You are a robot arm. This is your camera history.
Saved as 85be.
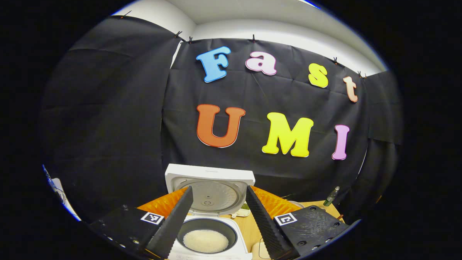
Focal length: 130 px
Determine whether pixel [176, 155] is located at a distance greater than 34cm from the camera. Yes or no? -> Yes.
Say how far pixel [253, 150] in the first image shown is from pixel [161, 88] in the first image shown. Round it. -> 79cm.
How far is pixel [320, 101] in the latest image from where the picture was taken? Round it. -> 68cm.
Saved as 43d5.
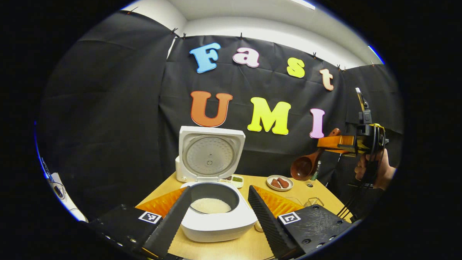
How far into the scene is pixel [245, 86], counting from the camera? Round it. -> 89cm.
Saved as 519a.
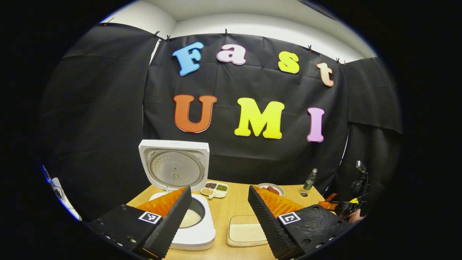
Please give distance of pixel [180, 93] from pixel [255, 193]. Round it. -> 88cm.
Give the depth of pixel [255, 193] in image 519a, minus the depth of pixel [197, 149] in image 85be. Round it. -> -67cm.
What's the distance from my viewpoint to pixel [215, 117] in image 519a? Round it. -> 82cm.
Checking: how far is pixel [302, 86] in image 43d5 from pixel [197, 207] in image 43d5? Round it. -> 117cm.
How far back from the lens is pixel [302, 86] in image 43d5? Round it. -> 87cm.
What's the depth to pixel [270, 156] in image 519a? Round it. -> 84cm.
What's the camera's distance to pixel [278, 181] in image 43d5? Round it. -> 71cm.
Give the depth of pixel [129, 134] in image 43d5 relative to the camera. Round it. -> 60cm.
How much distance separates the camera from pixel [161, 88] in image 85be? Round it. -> 72cm.
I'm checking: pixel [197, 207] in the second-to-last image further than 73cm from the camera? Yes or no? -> No.
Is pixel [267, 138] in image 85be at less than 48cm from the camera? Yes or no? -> No.
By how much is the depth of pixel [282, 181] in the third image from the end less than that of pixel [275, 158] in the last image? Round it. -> 12cm.
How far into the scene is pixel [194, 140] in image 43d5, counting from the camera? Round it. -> 39cm.
